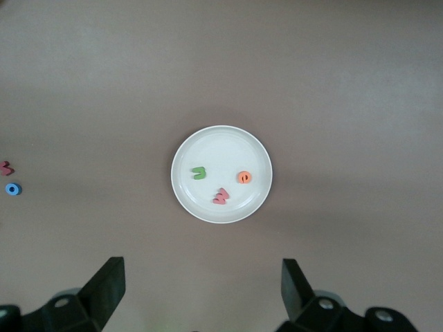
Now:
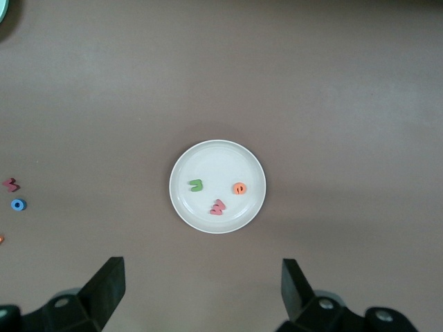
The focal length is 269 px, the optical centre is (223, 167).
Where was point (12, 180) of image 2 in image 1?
[6, 163]
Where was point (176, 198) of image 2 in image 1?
[178, 186]
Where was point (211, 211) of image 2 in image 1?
[214, 201]
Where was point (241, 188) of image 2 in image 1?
[246, 177]
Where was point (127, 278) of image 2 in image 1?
[126, 266]
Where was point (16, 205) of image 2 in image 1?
[11, 189]
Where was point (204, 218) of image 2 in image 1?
[207, 208]
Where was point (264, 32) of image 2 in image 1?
[275, 9]
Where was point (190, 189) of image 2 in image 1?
[193, 176]
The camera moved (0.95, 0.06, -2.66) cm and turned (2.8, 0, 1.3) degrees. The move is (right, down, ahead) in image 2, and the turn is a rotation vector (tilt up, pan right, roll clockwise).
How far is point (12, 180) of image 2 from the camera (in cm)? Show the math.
Same point in image 1: (6, 163)
Lens distortion: small
With the camera's turn undone = (6, 163) rotated by (-2.8, 0, -1.3) degrees = (6, 181)
Disparity in x = 6 - 12 = -6 px, too small to triangulate
Depth ≈ 55.6 cm
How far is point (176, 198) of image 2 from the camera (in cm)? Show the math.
Same point in image 1: (178, 186)
Lens distortion: small
With the camera's turn undone = (178, 186) rotated by (-2.8, 0, -1.3) degrees = (178, 200)
Disparity in x = 178 - 176 = 2 px, too small to triangulate
Depth ≈ 56.4 cm
